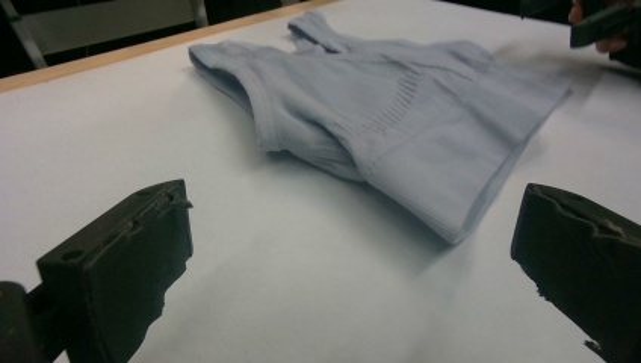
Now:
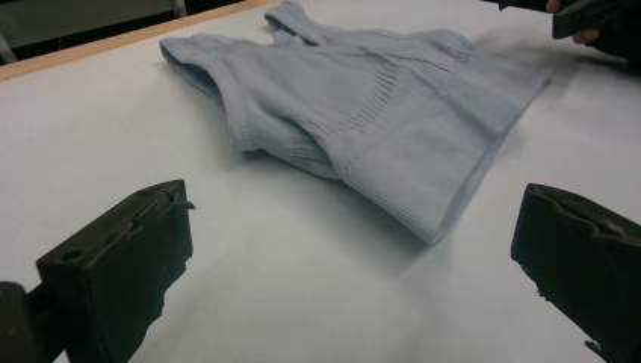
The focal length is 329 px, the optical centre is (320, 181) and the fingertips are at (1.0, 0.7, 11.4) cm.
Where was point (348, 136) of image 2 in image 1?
[372, 139]
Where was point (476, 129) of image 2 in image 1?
[497, 136]
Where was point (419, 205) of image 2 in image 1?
[441, 206]
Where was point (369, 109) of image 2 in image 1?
[392, 114]
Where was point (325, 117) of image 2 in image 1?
[349, 120]
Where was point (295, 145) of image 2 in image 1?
[320, 147]
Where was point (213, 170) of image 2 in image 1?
[239, 169]
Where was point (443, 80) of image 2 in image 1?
[464, 88]
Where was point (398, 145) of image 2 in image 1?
[420, 149]
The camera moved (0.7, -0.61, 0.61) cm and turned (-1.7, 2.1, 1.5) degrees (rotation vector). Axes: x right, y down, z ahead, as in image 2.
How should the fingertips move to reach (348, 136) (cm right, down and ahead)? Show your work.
Match in image 1: (372, 139)
Lens distortion: small
With the camera's turn undone = (372, 139) rotated by (1.7, -2.1, -1.5) degrees = (359, 128)
Parallax in x = 359 - 348 = 11 px
Pixels from centre = 359 - 320 = 39 px
Depth = (focal length * move right - pixels from centre * move ahead) / parallax = (329 * 0.7 - 39 * 0.61) / 11 = (230.3 - 23.79) / 11 = 206.51 / 11 = 18.8 cm
Right of the camera = (x - centre x) * depth / focal length = (348 - 320) * 18.8 / 329 = 1.6 cm
Down from the camera = (y - centre y) * depth / focal length = (136 - 181) * 18.8 / 329 = -2.6 cm
Offset = (right, down, depth) - fingertips = (1.6, -2.6, 18.8) - (1.0, 0.7, 11.4) = (0.6, -3.3, 7.4) cm
Between the fingers? no
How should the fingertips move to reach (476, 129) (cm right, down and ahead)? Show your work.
Match in image 1: (497, 136)
Lens distortion: small
With the camera's turn undone = (497, 136) rotated by (1.7, -2.1, -1.5) degrees = (481, 123)
Parallax in y = 123 - 129 = -6 px, too small to triangulate
Depth ~ 23.7 cm
Right of the camera = (x - centre x) * depth / focal length = (476 - 320) * 23.7 / 329 = 11.2 cm
Down from the camera = (y - centre y) * depth / focal length = (129 - 181) * 23.7 / 329 = -3.7 cm
Offset = (right, down, depth) - fingertips = (11.2, -3.7, 23.7) - (1.0, 0.7, 11.4) = (10.2, -4.4, 12.3) cm
Between the fingers? no
